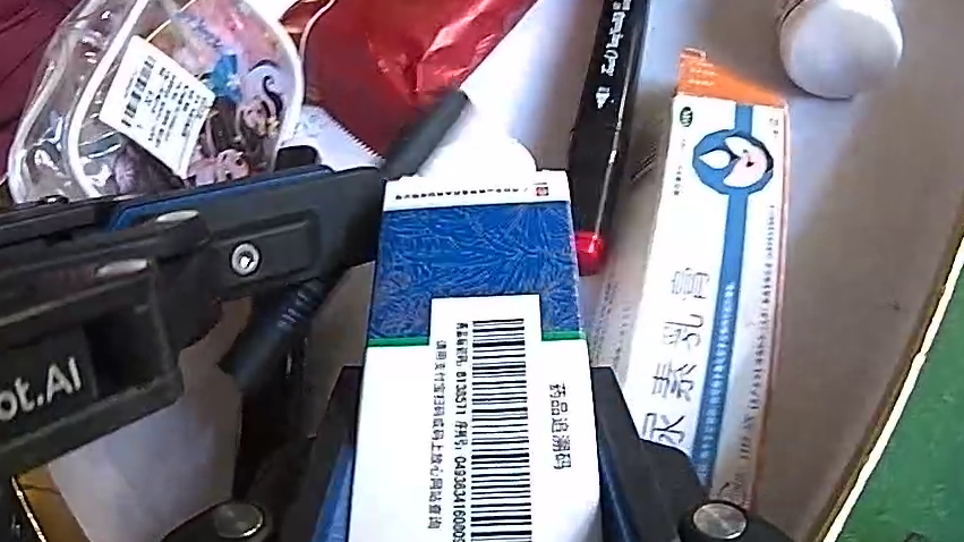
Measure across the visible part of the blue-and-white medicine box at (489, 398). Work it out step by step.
True size ≈ 3.2 cm
Opposite edges: (360, 397), (591, 400)
Apparent size = √((591 − 360)² + (400 − 397)²) = 231 px
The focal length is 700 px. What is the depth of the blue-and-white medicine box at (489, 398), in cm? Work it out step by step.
Distance = focal length × true size / apparent size = 700 × 3.2 / 231 = 9.7 cm
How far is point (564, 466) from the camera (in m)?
0.087
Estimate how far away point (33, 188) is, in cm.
13.2
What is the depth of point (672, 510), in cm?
7.8
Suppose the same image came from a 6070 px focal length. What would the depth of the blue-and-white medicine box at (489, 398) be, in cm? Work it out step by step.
Distance = focal length × true size / apparent size = 6070 × 3.2 / 231 = 84.1 cm
